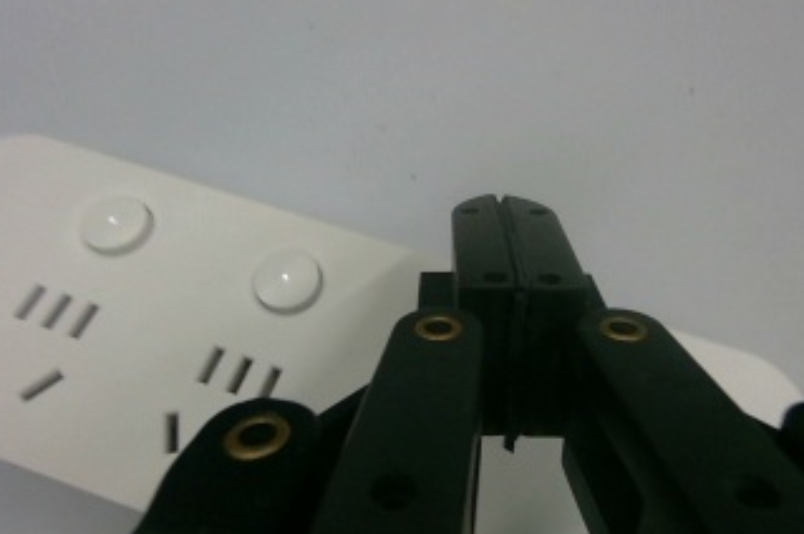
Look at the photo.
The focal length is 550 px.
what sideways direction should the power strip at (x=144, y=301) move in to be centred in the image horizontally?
right
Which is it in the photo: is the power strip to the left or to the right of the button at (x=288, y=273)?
left
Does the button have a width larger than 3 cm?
no
